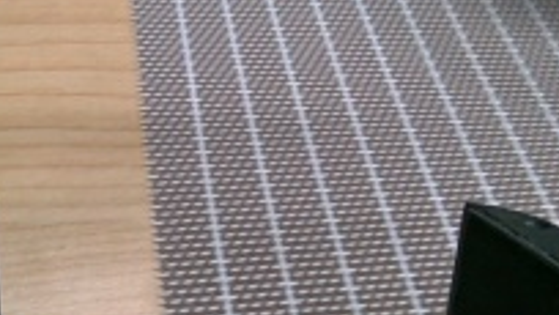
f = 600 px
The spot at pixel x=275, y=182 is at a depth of 14 centimetres.
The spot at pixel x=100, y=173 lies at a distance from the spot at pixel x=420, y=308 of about 7 centimetres.
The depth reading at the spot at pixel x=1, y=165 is 12 centimetres.
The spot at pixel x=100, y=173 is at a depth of 13 centimetres.
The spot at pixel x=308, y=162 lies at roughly 14 centimetres from the camera.
